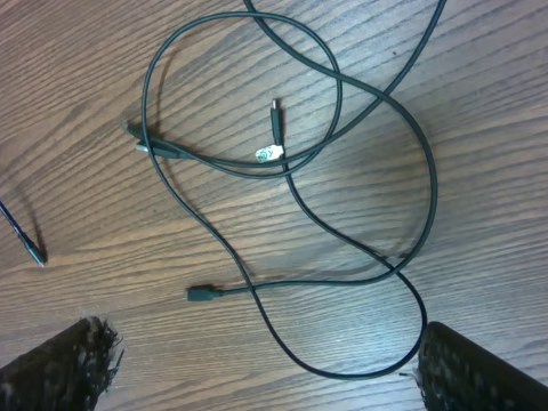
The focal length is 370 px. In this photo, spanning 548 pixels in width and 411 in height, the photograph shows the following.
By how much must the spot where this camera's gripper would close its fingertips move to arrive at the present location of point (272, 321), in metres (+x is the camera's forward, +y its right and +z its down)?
(0.232, 0.000, 0.068)

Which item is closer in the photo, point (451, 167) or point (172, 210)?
point (451, 167)

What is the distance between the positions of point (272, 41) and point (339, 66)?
0.051 metres

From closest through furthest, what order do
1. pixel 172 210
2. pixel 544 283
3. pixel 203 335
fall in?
pixel 544 283 → pixel 172 210 → pixel 203 335

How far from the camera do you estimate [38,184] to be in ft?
1.160

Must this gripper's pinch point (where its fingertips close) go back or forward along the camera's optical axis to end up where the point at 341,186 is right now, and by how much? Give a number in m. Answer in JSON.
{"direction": "forward", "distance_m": 0.182}

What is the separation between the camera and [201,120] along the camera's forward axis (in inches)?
11.48

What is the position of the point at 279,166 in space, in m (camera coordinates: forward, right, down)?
(0.286, 0.004, -0.030)

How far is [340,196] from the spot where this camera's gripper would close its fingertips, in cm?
19.6

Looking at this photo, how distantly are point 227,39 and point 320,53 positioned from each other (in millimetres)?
69

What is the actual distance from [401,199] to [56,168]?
30.6 centimetres

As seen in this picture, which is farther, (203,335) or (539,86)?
(203,335)

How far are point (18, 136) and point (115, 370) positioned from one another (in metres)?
0.259

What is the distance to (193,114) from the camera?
11.49 inches

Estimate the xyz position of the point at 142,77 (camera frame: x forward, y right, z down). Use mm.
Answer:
(294, -106, -103)

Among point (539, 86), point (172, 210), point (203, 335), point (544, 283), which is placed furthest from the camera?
point (203, 335)

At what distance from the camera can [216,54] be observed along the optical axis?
0.898 ft

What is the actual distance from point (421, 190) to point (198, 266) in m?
0.197

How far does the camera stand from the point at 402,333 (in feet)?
0.979

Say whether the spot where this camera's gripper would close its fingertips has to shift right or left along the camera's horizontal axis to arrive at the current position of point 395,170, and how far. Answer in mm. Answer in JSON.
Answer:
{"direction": "right", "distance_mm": 88}

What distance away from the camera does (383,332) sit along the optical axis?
0.993ft

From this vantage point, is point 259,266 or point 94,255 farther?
point 94,255

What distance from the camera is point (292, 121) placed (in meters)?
0.273

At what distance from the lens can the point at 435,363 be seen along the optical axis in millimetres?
88

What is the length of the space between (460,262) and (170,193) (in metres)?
0.235

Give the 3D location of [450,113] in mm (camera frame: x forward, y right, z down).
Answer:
(244, 117, -61)

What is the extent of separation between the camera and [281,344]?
0.331m
